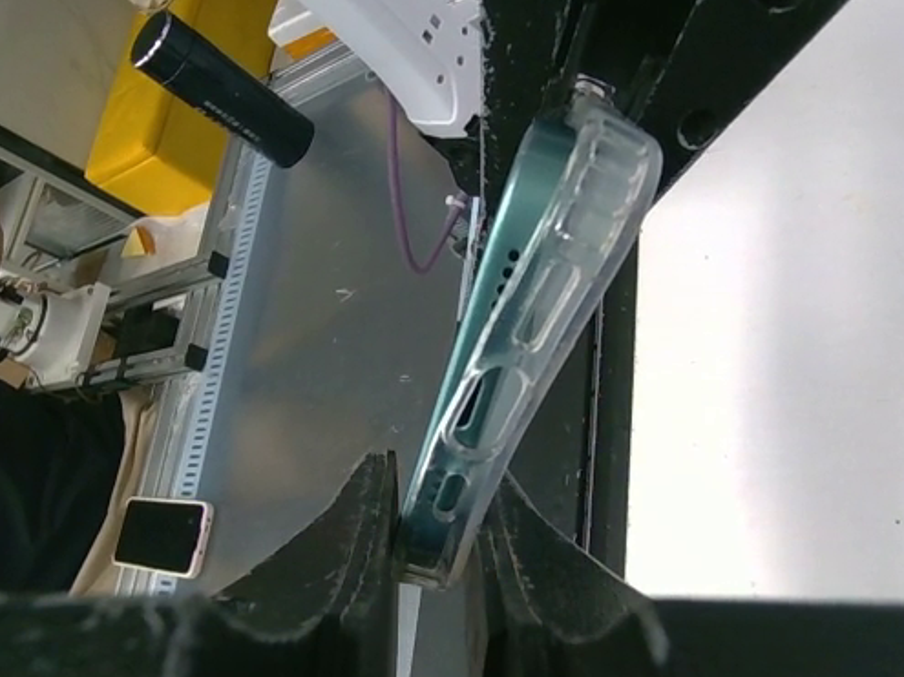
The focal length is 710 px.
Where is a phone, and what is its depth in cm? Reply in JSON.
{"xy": [165, 530], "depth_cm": 74.4}
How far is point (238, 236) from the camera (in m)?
0.854
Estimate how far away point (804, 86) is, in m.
0.479
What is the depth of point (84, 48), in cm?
243.3
